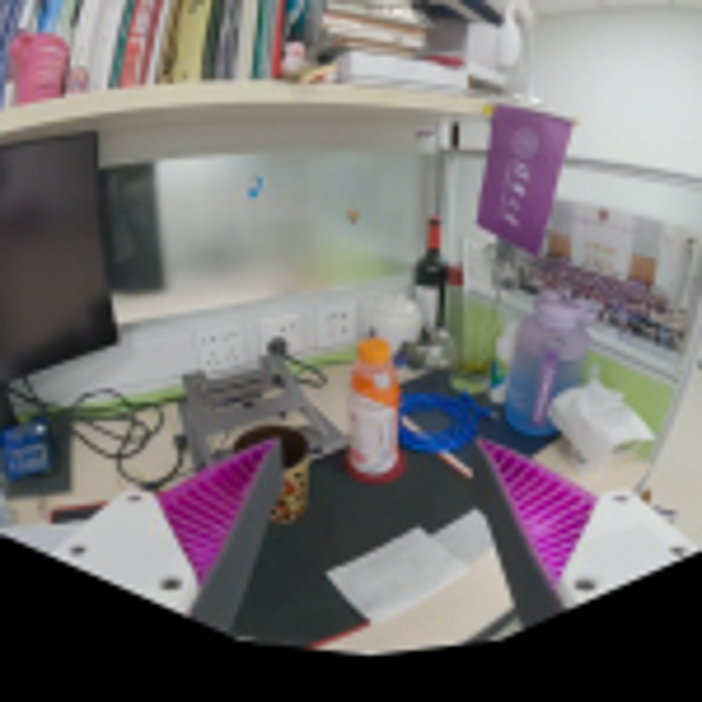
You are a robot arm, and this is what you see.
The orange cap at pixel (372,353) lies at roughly forty-eight centimetres from the camera.
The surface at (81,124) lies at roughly thirty-four centimetres from the camera.
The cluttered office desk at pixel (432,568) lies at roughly forty-one centimetres from the camera.
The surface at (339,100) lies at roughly thirty-nine centimetres from the camera.
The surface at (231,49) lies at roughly thirty-six centimetres from the camera.
